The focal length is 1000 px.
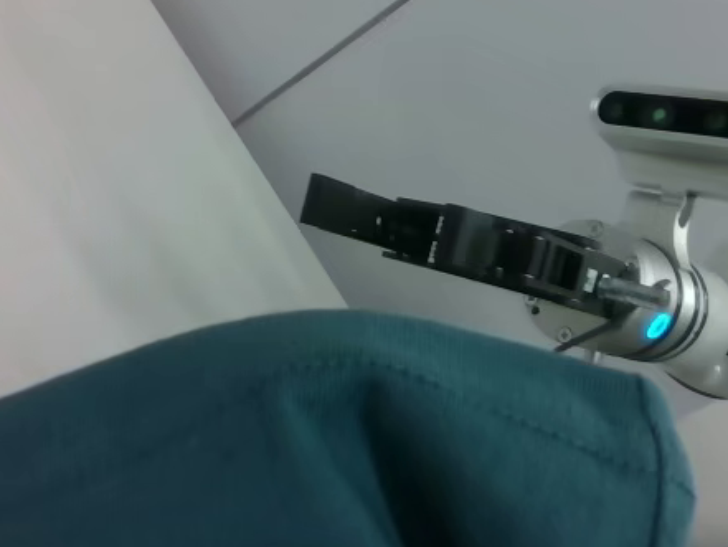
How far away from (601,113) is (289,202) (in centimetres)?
37.4

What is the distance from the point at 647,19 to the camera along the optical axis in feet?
2.354

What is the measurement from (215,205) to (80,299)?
202mm

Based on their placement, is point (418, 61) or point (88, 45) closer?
point (88, 45)

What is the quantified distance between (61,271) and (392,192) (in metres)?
0.355

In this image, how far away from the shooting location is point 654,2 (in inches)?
28.13

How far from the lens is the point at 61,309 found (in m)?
0.469

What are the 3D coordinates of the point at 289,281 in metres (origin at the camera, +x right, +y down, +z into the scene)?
(-0.053, 0.006, 0.713)

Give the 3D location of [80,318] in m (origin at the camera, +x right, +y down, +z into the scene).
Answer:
(-0.135, 0.021, 0.477)

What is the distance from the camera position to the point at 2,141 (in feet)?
1.649

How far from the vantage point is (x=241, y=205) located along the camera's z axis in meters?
0.714

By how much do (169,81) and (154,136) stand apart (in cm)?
8.4

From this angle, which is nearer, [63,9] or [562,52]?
[63,9]

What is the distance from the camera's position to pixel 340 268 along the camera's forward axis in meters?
0.814

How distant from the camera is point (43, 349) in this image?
442 millimetres

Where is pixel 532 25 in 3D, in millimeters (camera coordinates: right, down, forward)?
(122, -180, 738)

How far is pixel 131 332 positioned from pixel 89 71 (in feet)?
0.661

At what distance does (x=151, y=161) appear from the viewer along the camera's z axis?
24.79 inches

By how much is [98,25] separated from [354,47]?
19.8 cm

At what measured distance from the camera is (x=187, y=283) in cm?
58.5

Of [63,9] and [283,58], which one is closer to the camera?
[63,9]
